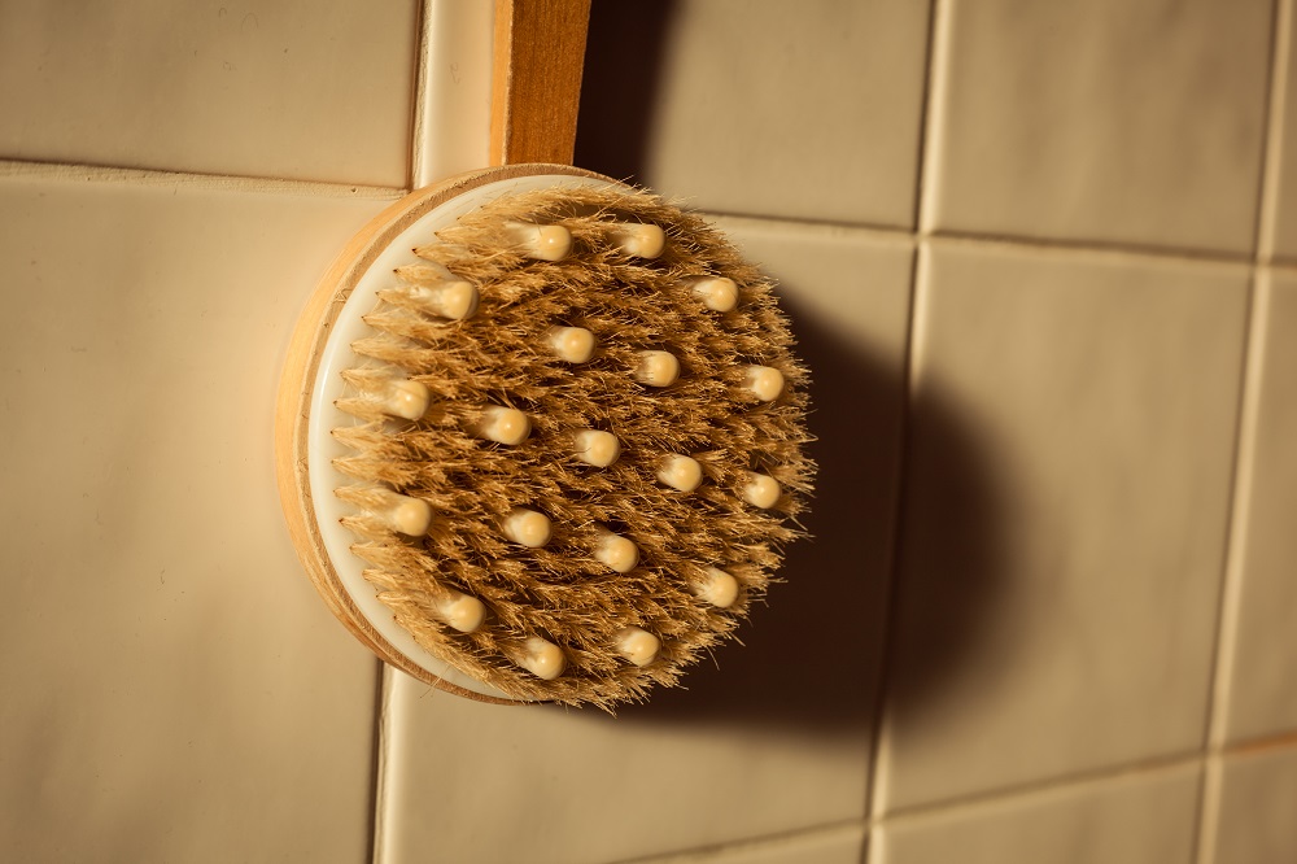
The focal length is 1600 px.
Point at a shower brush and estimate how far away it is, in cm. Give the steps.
Position in the image: (542, 437)
Opposite edges: (457, 177), (632, 698)
Size in pixels = √((632 - 457)² + (698 - 177)²) = 550 px
True size ≈ 8.7 cm
Depth = focal length · true size / size in pixels = 1600 · 8.7 / 550 = 25.3 cm
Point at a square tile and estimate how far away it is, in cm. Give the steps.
Position in the image: (1060, 515)
Opposite edges: (1013, 784), (1106, 258)
Size in pixels = √((1106 - 1013)² + (784 - 258)²) = 534 px
True size ≈ 11.6 cm
Depth = focal length · true size / size in pixels = 1600 · 11.6 / 534 = 34.8 cm
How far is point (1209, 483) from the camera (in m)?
0.370
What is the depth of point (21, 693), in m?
0.257
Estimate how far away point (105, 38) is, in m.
0.253
